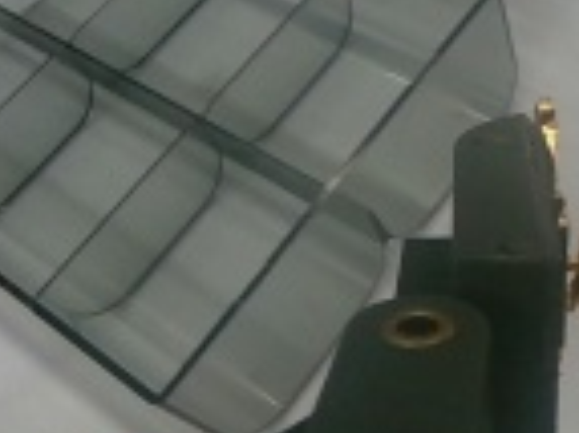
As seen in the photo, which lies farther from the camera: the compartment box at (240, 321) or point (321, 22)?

Point (321, 22).

